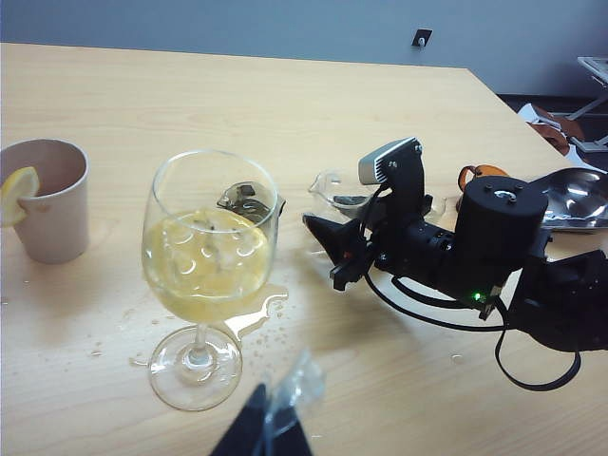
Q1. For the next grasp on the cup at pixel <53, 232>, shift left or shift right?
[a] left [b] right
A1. a

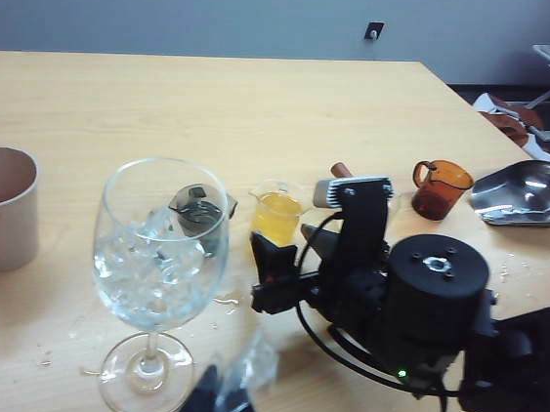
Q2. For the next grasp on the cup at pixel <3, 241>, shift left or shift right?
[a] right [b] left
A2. b

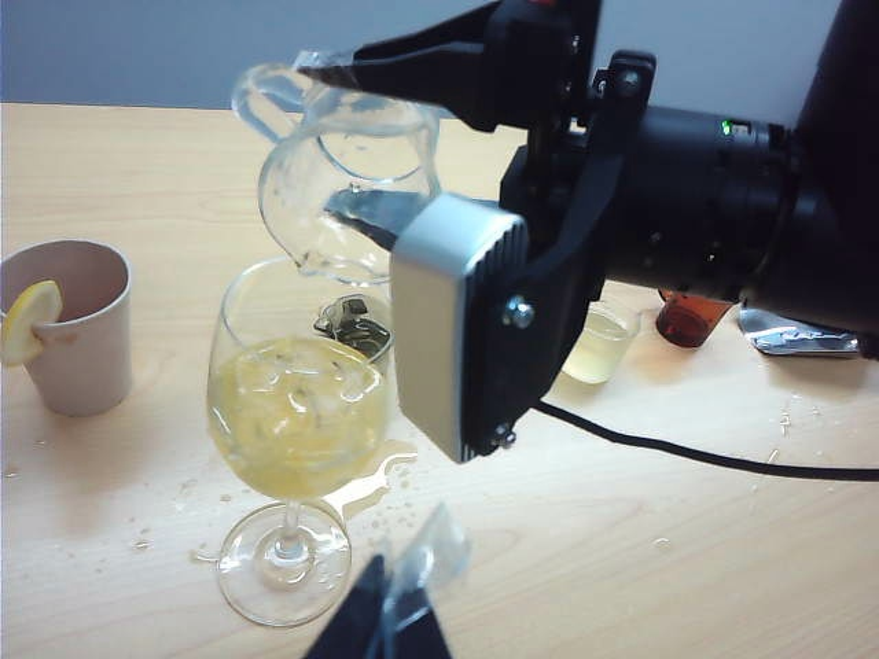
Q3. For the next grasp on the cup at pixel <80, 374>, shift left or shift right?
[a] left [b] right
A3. a

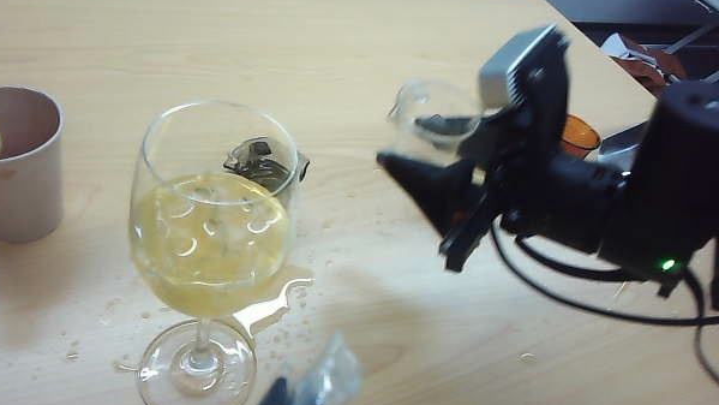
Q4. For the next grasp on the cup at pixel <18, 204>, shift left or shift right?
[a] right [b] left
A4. b

